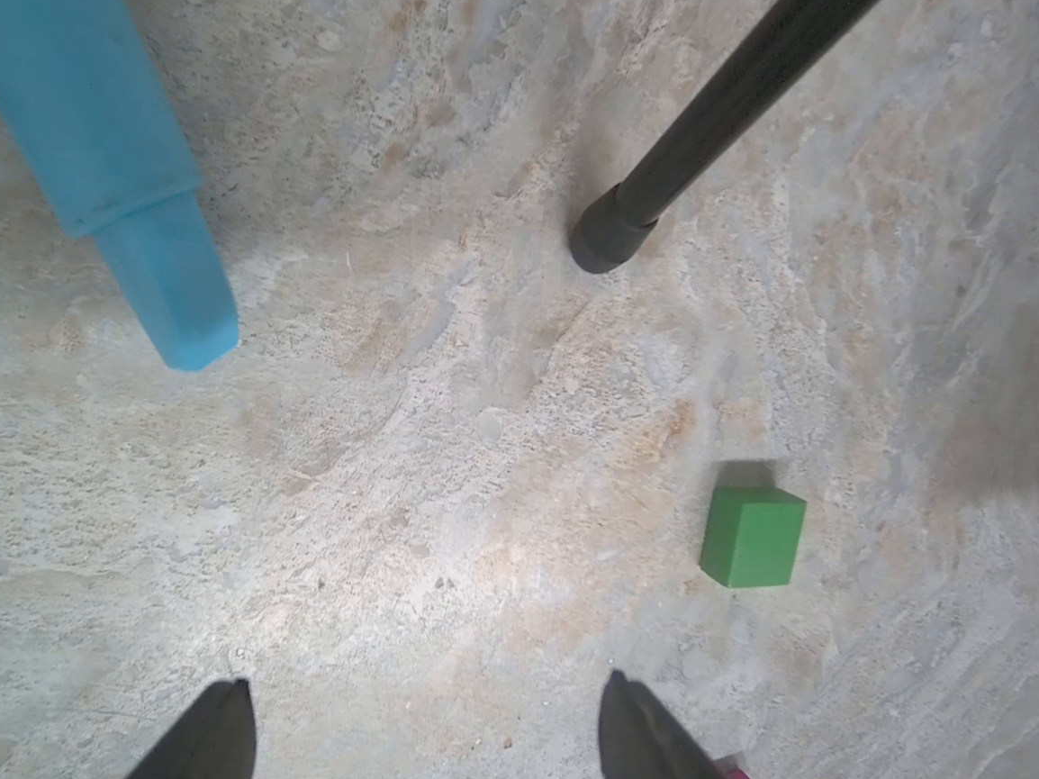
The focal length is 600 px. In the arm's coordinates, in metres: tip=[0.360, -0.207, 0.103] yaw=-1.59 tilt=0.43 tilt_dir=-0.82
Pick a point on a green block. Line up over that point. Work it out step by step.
Green block: pixel (751, 523)
Spot straight below the gripper: (337, 491)
Gap right in the picture ≈ 0.139 m
Gap up in the picture ≈ -0.022 m
Picture right, in the arm's axes = (cos(yaw), sin(yaw)) = (cos(-1.59), sin(-1.59)) = (-0.019, -1.000)
Picture up, in the arm's axes = (-sin(yaw), cos(yaw)) = (1.000, -0.019)
Move = gap right × picture right + gap up × picture up = 0.139 × (-0.019, -1.000) + (-0.022) × (1.000, -0.019) = (-0.025, -0.139) m
Goal = tip + move = (0.360, -0.207) + (-0.025, -0.139) = (0.335, -0.346) m
Distance to move = √((-0.025)² + (-0.139)²) = 0.141 m
Lined up already (within 0.02 m)? 0.141 ≥ 0.02, so no
